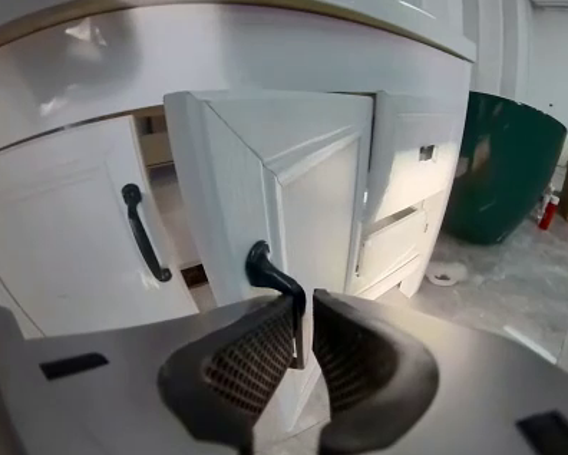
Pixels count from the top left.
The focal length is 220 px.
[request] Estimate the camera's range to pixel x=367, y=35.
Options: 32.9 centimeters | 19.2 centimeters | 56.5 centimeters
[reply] 19.2 centimeters
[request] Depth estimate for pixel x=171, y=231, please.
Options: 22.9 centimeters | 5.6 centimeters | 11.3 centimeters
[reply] 22.9 centimeters
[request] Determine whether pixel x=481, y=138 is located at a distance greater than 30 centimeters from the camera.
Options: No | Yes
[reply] Yes
